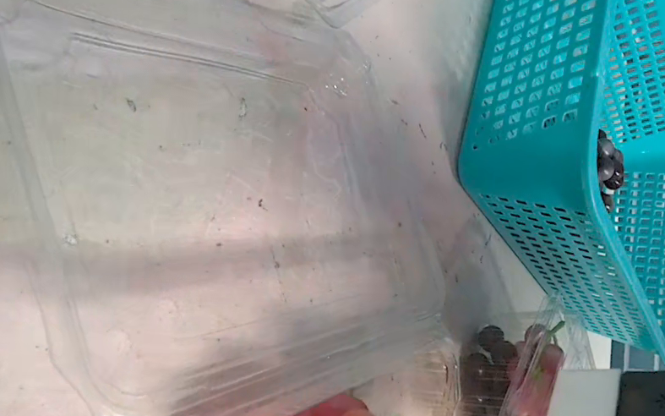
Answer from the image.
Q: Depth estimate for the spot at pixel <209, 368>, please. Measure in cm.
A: It's about 23.5 centimetres away.
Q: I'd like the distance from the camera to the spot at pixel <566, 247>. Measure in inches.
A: I'd say 14.2 inches.
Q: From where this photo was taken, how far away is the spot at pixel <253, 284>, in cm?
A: 25.4 centimetres, roughly.
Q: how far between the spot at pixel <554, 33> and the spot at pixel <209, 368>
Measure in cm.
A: Close to 26.8 centimetres.
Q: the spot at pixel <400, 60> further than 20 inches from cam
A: no
